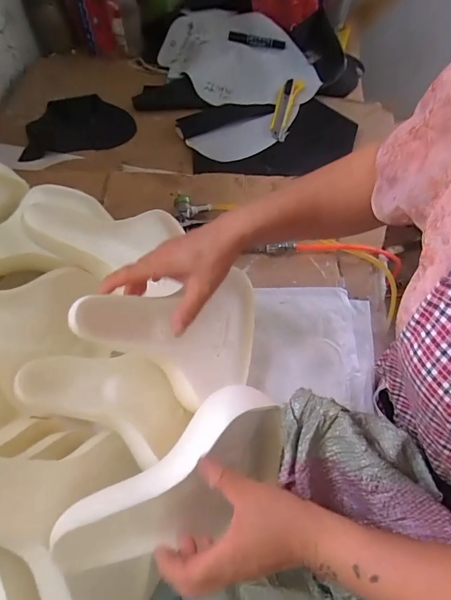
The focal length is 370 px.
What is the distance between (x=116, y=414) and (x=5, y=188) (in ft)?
1.243

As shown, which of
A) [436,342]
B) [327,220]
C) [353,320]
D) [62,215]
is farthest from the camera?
[353,320]

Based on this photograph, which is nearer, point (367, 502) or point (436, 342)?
point (436, 342)

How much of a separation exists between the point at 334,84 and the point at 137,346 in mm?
845

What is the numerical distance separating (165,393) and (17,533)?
0.644 feet

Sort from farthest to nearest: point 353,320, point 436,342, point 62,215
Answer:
point 353,320
point 62,215
point 436,342

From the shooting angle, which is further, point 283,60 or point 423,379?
point 283,60

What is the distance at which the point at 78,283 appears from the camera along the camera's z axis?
1.578 feet

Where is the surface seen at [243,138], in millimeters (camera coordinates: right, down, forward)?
(41, -365, 830)

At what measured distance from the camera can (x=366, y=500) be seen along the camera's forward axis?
0.355 m

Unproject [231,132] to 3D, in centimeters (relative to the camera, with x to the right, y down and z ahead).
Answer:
(1.3, -37.1, 81.7)

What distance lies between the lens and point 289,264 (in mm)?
646

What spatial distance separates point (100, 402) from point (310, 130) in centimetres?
70.3

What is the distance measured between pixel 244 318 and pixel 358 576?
0.346m

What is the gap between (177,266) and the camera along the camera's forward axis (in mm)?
369

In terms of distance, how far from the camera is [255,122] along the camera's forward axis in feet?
2.703

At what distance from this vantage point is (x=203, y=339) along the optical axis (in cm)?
47.5

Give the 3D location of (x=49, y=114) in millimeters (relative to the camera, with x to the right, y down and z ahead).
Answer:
(-367, -387, 770)

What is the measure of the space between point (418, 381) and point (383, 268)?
0.421 meters

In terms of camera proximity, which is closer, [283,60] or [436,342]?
[436,342]

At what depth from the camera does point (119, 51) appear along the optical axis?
0.919 metres

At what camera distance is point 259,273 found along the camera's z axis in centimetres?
63.4

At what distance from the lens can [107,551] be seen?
338mm
